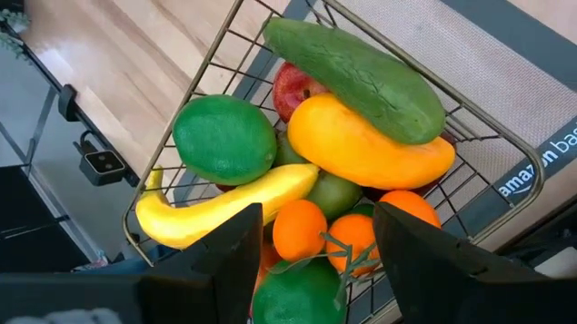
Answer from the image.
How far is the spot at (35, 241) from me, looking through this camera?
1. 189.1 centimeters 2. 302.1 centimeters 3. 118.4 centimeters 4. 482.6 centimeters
1. 189.1 centimeters
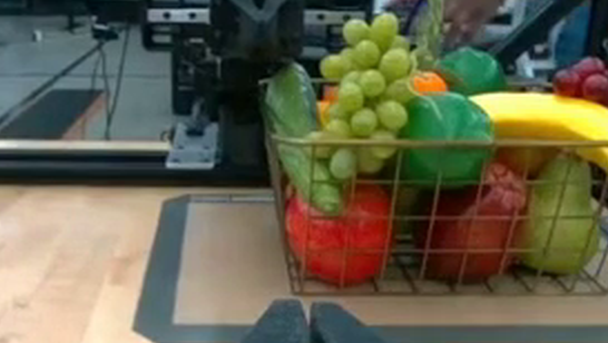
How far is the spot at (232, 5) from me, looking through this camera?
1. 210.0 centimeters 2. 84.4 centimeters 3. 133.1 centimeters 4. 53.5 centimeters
4. 53.5 centimeters
